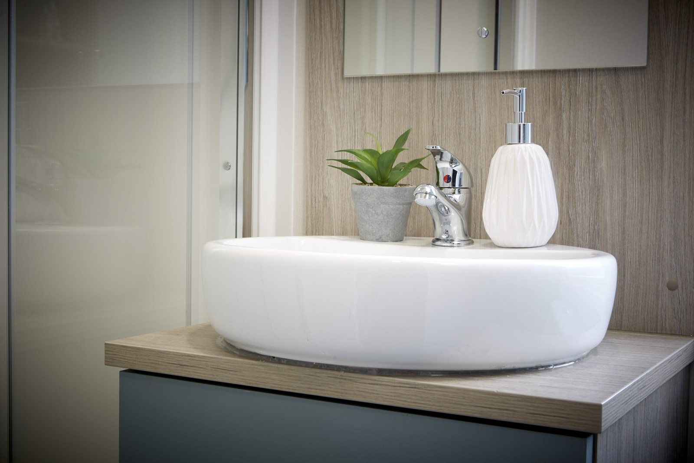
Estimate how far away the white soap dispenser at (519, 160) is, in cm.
89.5
